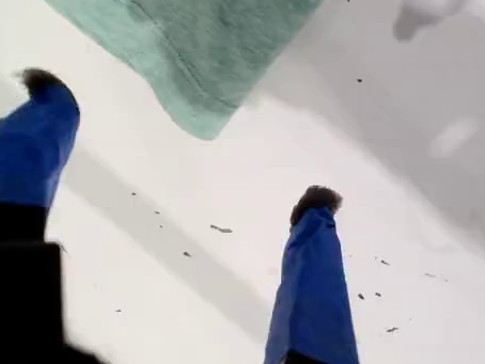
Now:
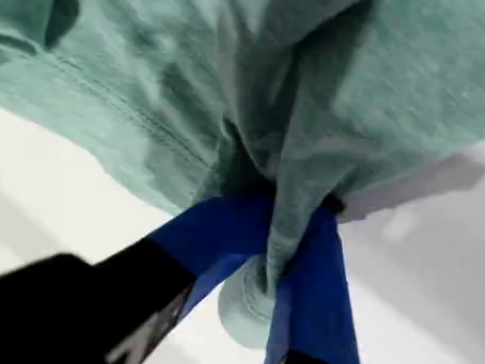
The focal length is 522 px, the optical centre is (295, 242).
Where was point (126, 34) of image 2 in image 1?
out of view
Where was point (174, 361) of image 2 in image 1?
[99, 174]
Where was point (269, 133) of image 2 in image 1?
out of view
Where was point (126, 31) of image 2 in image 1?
out of view
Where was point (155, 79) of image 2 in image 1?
out of view
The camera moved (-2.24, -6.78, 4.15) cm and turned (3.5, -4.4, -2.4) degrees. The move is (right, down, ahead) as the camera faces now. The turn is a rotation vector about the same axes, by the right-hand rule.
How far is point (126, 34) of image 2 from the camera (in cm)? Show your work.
Match in image 1: out of view, so can't triangulate
Depth: about 12.1 cm
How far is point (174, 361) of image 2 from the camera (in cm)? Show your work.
Match in image 1: (99, 174)
Lens distortion: small
Without the rotation = (99, 174) rotated by (-3.5, 4.4, 2.4) degrees = (147, 200)
Disparity in y = 200 - 361 = -161 px
Pixels from centre = 200 - 242 = -42 px
Depth = (focal length * move down - pixels from centre * move ahead) / disparity = (522 * (-6.78) - (-42) * 4.15) / (-161) = (-3539.16 - (-174.3)) / (-161) = -3364.86 / (-161) = 20.9 cm
